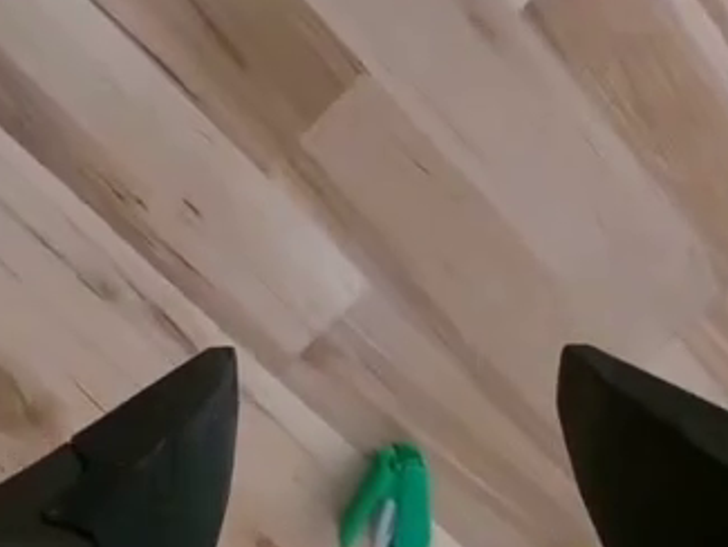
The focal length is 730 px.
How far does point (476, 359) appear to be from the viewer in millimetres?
240

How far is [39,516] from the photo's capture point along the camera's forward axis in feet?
0.196

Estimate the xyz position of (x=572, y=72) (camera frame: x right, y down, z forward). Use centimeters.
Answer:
(6.2, -6.0, 21.9)

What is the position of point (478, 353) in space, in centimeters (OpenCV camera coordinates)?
(3.7, 2.6, 23.9)

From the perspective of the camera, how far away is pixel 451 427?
0.245 m

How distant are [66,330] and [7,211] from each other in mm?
40

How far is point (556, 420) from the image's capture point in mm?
249

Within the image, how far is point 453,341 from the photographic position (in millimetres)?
237

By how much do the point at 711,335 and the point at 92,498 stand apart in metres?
0.231

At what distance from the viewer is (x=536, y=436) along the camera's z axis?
0.819 ft

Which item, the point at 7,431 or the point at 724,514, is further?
the point at 7,431

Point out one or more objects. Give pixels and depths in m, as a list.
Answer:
- green stapler (390,503): 0.237 m

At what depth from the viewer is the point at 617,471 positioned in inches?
3.56

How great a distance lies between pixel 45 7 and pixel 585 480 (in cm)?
18.2

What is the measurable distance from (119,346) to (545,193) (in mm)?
141

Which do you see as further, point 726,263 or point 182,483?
point 726,263

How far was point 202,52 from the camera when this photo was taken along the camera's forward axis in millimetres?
204

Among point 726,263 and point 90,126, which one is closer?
point 90,126
